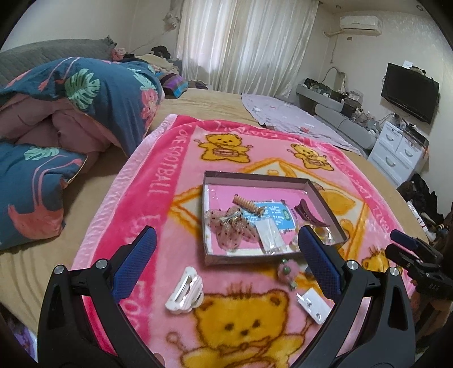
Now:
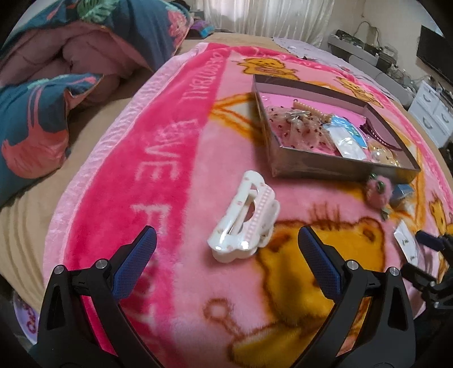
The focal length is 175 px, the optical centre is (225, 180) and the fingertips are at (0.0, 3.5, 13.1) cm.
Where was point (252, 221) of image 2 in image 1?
[187, 296]
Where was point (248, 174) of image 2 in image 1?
[187, 269]
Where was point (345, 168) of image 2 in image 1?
[257, 259]
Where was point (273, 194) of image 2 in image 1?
[201, 281]
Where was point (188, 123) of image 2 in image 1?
[153, 218]
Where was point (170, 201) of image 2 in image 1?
[144, 279]
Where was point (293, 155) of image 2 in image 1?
[216, 257]
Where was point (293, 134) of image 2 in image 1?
[223, 235]
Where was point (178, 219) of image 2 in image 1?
[149, 290]
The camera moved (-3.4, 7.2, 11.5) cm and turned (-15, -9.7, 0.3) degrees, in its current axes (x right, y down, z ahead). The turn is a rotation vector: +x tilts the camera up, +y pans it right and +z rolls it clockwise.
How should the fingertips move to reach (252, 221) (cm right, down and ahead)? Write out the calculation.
Same point in image 1: (187, 296)
Lens distortion: too large to triangulate
Estimated depth ≈ 11.9 cm
Right of the camera = (x - centre x) * depth / focal length = (252 - 225) * 11.9 / 175 = 1.8 cm
Down from the camera = (y - centre y) * depth / focal length = (221 - 180) * 11.9 / 175 = 2.8 cm
From the fingertips = (right, down, depth) - fingertips = (1.8, 2.8, 11.9) - (0.0, 3.5, 13.1) = (1.8, -0.7, -1.2) cm
Would closing now pinch that exact spot? yes
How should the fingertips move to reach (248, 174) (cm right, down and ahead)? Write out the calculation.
Same point in image 1: (187, 269)
Lens distortion: too large to triangulate
Estimated depth ≈ 14.9 cm
Right of the camera = (x - centre x) * depth / focal length = (248 - 225) * 14.9 / 175 = 2.0 cm
Down from the camera = (y - centre y) * depth / focal length = (174 - 180) * 14.9 / 175 = -0.5 cm
From the fingertips = (right, down, depth) - fingertips = (2.0, -0.5, 14.9) - (0.0, 3.5, 13.1) = (2.0, -4.0, 1.8) cm
Would closing now pinch that exact spot? no
